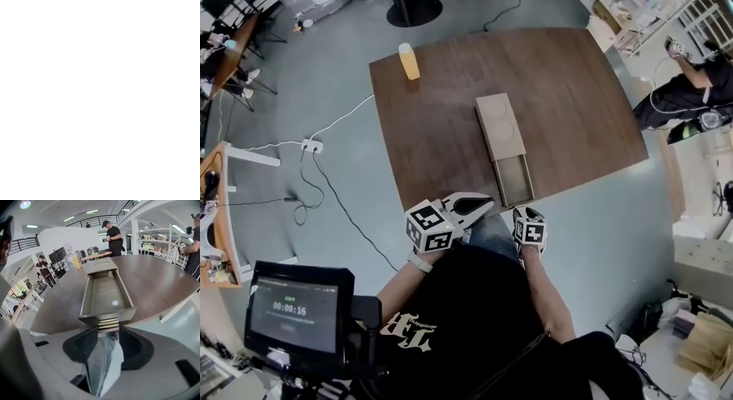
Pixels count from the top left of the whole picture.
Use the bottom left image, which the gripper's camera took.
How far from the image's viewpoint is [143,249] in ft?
5.31

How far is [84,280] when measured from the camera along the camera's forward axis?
33.7 cm

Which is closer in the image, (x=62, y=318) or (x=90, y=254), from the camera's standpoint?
(x=62, y=318)

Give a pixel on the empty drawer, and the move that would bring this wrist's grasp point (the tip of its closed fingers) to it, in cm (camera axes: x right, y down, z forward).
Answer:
[104,293], offset (0.9, -7.0, 9.0)

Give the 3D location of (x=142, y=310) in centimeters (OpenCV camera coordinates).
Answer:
(12.0, 3.1, 14.1)

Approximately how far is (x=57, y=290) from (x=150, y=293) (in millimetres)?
501

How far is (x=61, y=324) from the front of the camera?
17.6 cm

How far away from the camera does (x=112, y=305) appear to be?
0.16 m

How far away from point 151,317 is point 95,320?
15.9 cm

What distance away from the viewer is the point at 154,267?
0.28m

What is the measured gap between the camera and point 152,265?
308 mm

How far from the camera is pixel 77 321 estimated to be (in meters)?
0.17

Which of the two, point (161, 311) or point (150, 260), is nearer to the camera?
point (161, 311)

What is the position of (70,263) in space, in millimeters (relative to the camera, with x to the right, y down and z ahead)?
(-1357, -1569, 2257)

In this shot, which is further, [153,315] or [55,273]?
[55,273]

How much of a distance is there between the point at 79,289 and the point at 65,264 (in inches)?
173.42

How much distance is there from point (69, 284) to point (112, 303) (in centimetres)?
33.4

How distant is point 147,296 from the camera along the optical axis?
0.16m
